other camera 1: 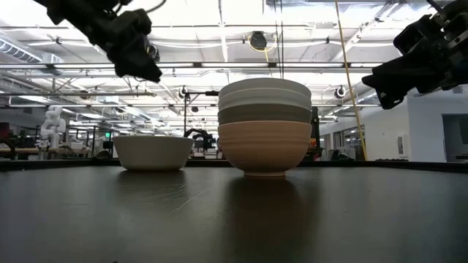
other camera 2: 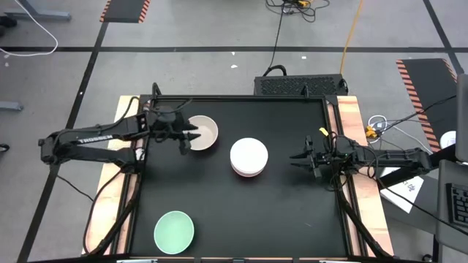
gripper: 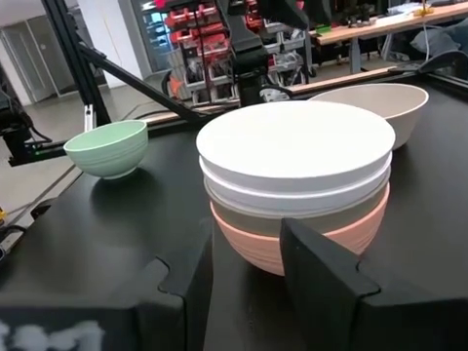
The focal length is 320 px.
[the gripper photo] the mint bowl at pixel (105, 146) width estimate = 13 cm
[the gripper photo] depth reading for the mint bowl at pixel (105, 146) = 51 cm
